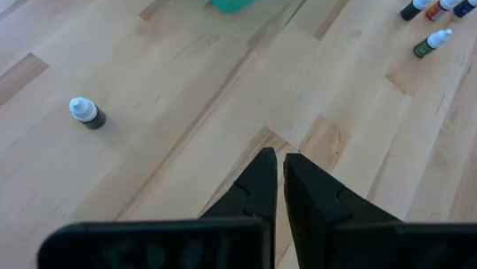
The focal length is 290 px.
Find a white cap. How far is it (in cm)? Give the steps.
Location: (83, 109)
Edges: (77, 119), (88, 98)
Size in the image = sqrt((88 - 77)^2 + (119 - 98)^2) = 24 px
Actual size ≈ 1.9 cm
Depth = focal length * actual size / size in the image = 290 * 1.9 / 24 = 23.0 cm
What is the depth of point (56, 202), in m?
0.24
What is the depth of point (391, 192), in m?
0.30
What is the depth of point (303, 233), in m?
0.08
